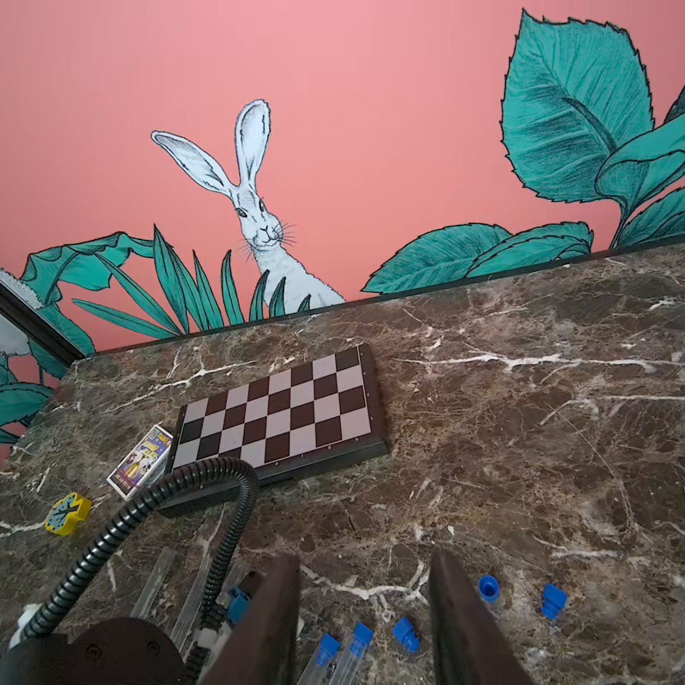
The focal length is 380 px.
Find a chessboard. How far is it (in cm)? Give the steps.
Position in the image: (297, 422)
Edge pixels: (168, 456), (379, 398)
Span in the image = √((379 − 168)² + (456 − 398)²) = 219 px
Real span ≈ 28.1 cm
Depth = focal length × real span ÷ span in the image = 380 × 28.1 ÷ 219 = 48.8 cm
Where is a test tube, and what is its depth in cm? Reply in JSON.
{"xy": [362, 633], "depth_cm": 31.9}
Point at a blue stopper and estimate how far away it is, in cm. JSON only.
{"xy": [404, 629], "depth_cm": 31.1}
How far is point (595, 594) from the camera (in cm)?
29.7
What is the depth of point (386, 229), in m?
0.56
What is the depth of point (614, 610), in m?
0.29
